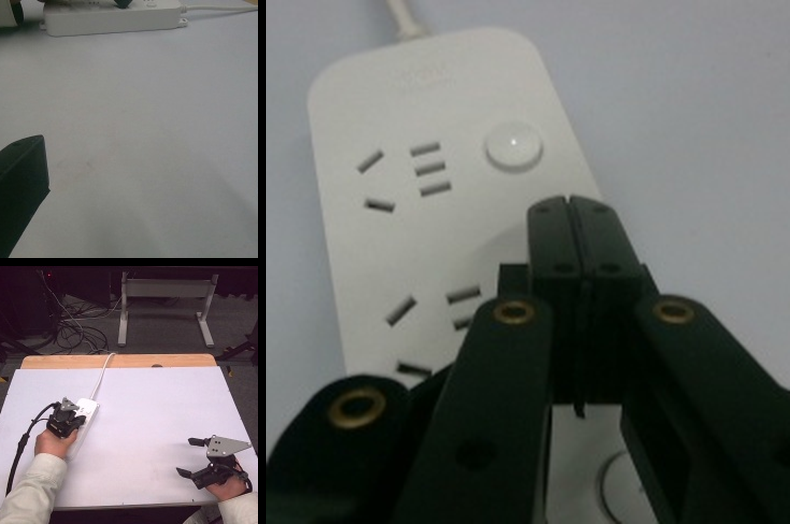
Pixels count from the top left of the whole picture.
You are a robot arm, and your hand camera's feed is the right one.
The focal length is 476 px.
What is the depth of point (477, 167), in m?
0.12
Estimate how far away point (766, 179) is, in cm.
15.7
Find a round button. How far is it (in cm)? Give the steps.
Position in the image: (514, 149)
Opposite edges: (485, 146), (541, 146)
Size in pixels = 541 - 485 = 56 px
Physical size ≈ 1.5 cm
Distance = focal length × physical size / size in pixels = 476 × 1.5 / 56 = 12.8 cm
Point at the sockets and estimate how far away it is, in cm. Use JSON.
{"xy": [400, 173], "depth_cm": 12.2}
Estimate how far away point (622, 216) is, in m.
0.15
